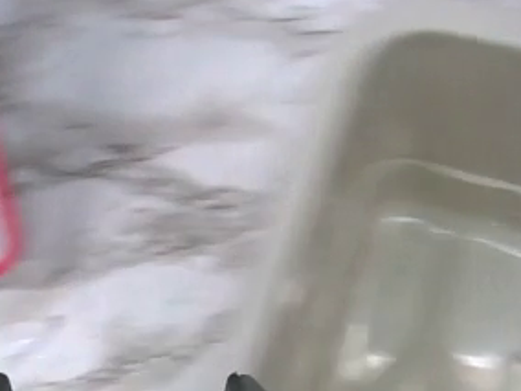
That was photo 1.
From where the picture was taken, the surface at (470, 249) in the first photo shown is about 36.8cm away.
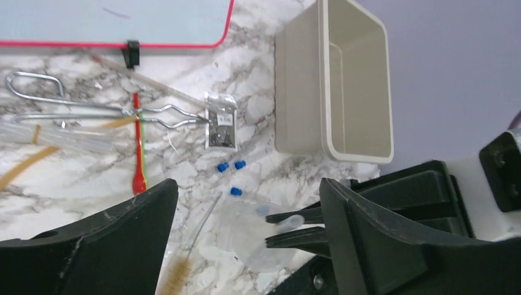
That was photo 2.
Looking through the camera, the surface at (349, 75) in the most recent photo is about 60.0cm away.
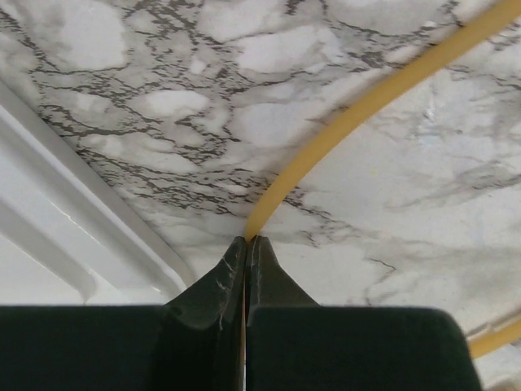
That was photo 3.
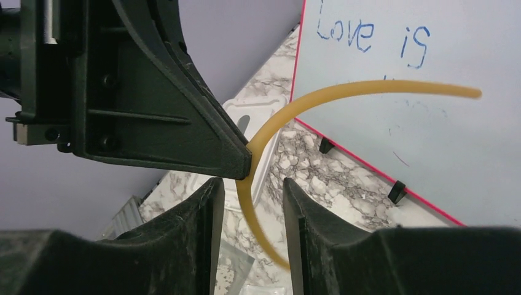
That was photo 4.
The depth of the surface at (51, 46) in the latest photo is 11.8cm.
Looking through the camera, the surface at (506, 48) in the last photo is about 25.5cm away.
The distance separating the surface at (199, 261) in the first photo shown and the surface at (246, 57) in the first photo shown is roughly 10.4cm.
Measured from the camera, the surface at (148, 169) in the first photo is 39.6cm away.
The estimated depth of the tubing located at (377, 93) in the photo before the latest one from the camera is 12.1cm.
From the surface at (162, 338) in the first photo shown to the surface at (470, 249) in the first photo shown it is 14.5cm.
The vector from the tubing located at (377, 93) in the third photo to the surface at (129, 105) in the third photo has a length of 8.5cm.
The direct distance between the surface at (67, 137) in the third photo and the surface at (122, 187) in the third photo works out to 2.6cm.
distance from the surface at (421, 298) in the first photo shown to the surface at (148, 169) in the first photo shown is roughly 14.3cm
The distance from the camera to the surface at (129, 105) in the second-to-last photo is 12.2cm.
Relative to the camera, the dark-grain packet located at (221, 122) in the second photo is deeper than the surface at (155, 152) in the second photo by 6.5cm.
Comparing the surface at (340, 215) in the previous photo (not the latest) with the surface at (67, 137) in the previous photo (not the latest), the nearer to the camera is the surface at (67, 137) in the previous photo (not the latest).
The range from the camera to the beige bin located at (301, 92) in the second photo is 45.5cm.
